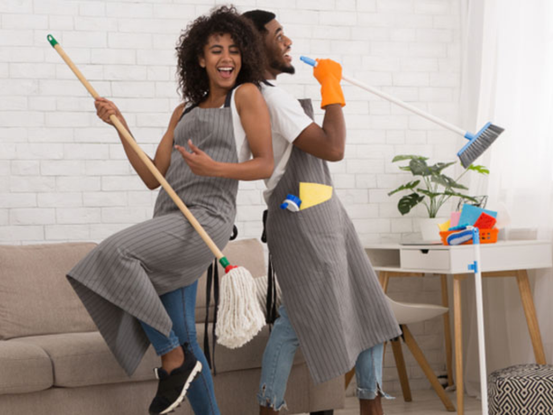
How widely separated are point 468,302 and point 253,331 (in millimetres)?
2372

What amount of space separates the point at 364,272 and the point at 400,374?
1634 mm

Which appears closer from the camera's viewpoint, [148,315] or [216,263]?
[148,315]

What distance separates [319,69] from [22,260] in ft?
5.31

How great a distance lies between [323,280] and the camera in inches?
109

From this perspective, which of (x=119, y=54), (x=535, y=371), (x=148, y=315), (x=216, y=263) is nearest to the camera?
(x=148, y=315)

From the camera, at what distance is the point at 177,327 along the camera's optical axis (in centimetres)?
257

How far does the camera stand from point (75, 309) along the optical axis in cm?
363

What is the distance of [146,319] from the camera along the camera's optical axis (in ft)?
8.01

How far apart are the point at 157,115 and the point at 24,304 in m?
1.18

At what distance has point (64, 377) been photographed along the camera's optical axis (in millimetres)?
3077

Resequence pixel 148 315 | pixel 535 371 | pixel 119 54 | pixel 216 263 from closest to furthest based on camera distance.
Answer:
pixel 148 315 → pixel 216 263 → pixel 535 371 → pixel 119 54

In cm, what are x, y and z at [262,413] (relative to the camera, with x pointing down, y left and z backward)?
(67, 4, -295)

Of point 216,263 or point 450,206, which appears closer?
point 216,263

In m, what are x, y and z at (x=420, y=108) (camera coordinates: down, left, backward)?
(-0.52, -0.75, -4.76)

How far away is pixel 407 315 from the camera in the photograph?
397cm

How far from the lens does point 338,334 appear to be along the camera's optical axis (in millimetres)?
2769

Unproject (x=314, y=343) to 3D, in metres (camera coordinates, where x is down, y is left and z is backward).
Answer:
(0.42, -0.12, -2.79)

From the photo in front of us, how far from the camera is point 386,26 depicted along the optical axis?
4747 mm

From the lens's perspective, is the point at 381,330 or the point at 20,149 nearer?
the point at 381,330

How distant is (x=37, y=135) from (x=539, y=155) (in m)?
2.28

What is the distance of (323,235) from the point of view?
2.78 metres

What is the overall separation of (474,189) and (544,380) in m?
1.30
